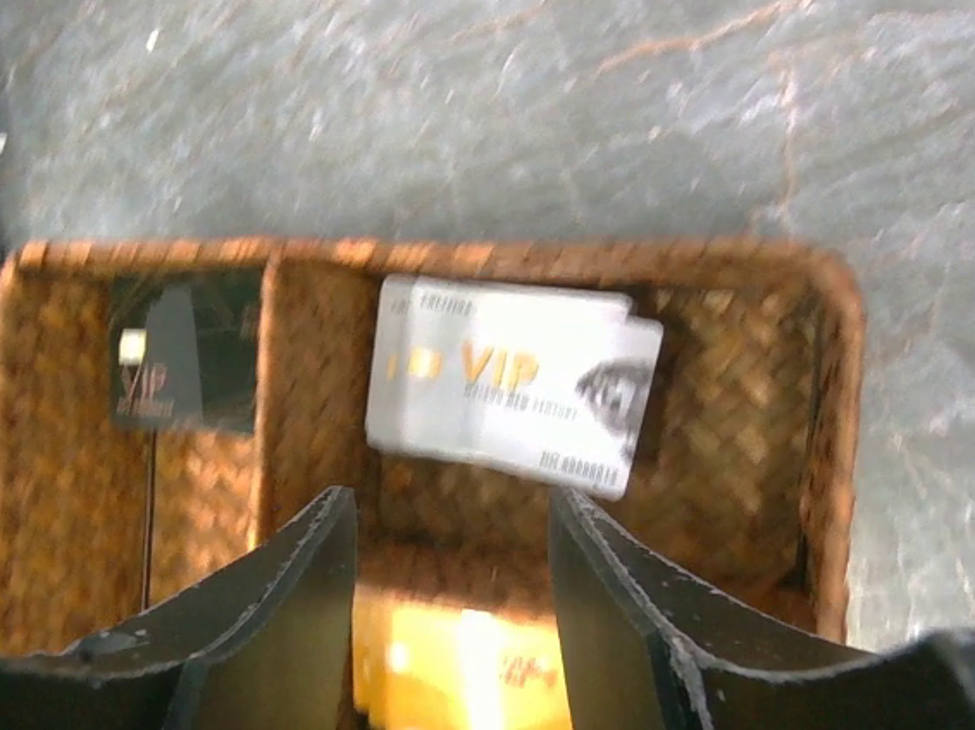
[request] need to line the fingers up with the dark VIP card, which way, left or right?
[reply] left
